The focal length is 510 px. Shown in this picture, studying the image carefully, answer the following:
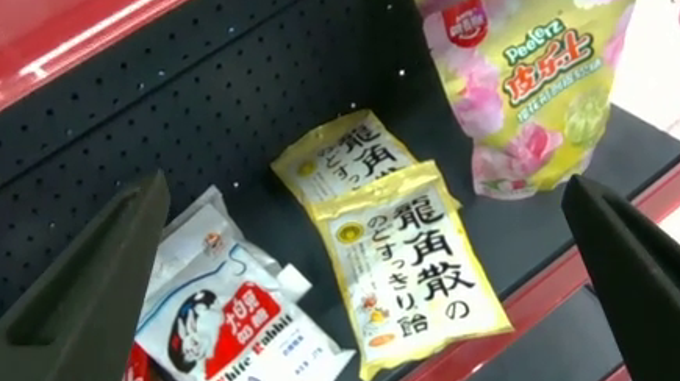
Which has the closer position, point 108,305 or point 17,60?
point 108,305

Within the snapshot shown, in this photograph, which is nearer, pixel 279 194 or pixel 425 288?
pixel 425 288

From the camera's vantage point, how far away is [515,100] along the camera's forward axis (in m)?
0.435

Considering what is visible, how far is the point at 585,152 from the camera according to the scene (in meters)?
0.493

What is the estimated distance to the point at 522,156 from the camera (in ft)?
1.514

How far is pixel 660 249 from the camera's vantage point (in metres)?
0.102

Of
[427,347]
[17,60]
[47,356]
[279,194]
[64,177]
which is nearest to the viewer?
[47,356]

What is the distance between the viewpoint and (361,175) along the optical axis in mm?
545

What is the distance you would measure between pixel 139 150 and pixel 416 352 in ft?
1.073

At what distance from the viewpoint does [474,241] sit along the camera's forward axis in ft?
1.619

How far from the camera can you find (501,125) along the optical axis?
17.30 inches

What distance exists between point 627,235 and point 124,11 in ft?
0.387

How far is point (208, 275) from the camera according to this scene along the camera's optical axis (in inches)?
18.90

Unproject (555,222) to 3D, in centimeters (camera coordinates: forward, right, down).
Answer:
(48.7, 20.3, 3.1)

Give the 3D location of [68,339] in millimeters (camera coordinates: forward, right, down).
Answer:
(77, -42, 23)

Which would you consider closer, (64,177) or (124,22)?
(124,22)

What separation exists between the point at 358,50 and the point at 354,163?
0.129 m

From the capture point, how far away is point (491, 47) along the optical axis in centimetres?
41.3

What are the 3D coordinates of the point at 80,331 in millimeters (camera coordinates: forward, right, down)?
(80, -41, 23)

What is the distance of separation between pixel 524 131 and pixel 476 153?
5.0 centimetres

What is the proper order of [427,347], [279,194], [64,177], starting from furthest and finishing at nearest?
[279,194] → [64,177] → [427,347]

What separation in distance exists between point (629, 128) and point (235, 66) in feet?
1.320

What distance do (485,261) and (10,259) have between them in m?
0.460
